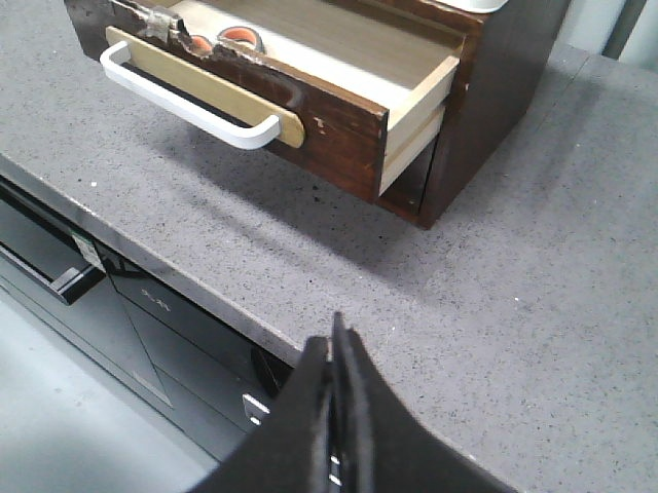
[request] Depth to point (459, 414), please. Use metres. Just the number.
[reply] 0.374
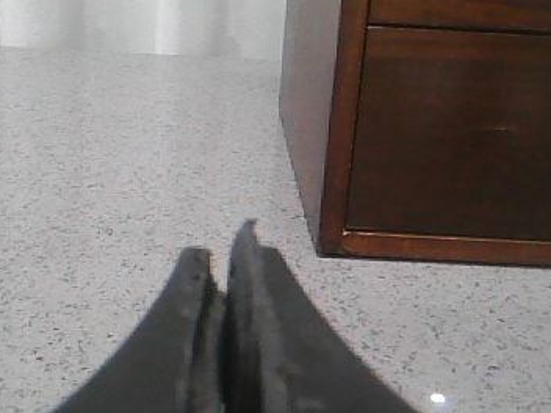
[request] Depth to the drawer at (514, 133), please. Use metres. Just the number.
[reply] 0.361
